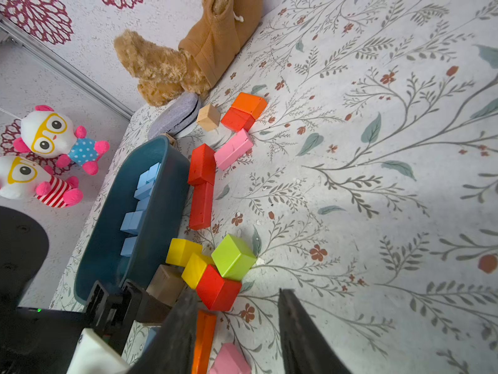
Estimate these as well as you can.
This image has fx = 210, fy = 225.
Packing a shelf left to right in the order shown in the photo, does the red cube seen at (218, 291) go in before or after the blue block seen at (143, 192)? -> After
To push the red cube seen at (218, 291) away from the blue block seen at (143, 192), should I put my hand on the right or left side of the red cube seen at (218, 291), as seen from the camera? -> Left
